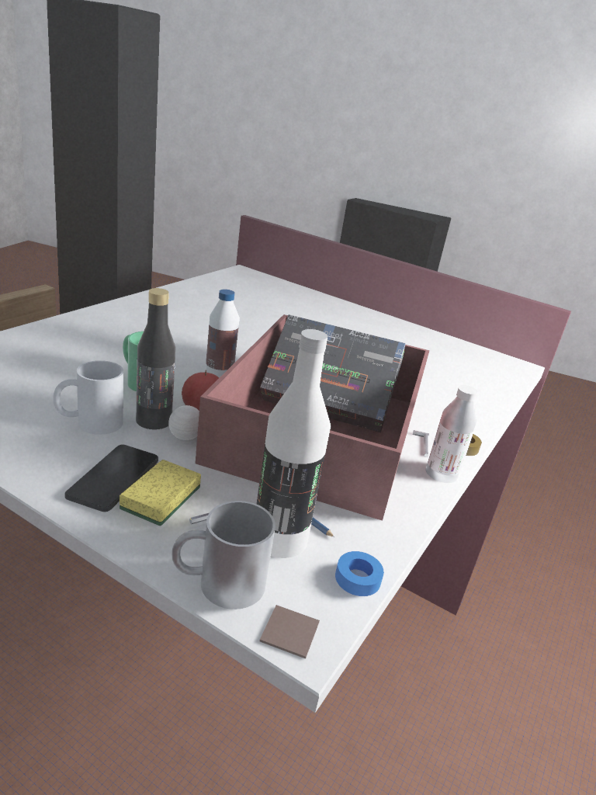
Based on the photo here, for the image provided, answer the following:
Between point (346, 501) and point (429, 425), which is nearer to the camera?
point (346, 501)

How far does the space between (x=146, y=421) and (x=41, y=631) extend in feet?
3.217

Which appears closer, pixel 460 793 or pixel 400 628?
pixel 460 793

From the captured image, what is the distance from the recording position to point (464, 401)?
0.950 meters

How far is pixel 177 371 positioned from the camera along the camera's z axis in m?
1.213

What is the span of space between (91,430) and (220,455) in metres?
0.221

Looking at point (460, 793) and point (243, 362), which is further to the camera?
point (460, 793)

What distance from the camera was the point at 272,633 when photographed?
685 mm

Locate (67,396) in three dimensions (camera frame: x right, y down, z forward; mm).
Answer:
(-404, -2, 1071)

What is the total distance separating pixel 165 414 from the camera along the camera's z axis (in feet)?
3.333

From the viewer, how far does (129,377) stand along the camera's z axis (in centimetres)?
112.0

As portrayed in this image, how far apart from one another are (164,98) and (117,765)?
370.2cm

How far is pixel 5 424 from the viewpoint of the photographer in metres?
0.970

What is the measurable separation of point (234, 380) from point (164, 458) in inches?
6.73

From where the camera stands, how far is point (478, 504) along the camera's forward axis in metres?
1.743

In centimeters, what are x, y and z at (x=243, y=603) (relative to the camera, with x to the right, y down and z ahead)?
(-6.4, 24.0, 71.0)

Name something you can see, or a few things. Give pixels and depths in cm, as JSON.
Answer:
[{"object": "mug", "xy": [230, 563], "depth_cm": 67.8}, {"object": "tile", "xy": [289, 631], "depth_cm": 69.0}]

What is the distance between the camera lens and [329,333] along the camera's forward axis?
1.143 meters
